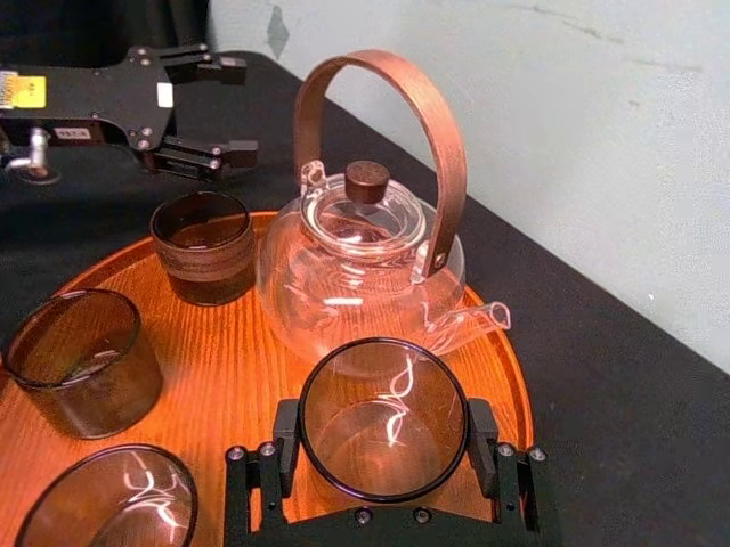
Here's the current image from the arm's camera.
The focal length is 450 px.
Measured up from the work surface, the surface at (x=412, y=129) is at 1.0 in.
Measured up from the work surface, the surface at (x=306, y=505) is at 0.0 in.
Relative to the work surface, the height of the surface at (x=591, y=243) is 1.0 in.
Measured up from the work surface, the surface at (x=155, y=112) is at 5.2 in.
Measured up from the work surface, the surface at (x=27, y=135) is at 4.8 in.
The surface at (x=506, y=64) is 5.3 in above the work surface.
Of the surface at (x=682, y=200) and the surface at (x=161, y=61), the surface at (x=161, y=61) is higher.
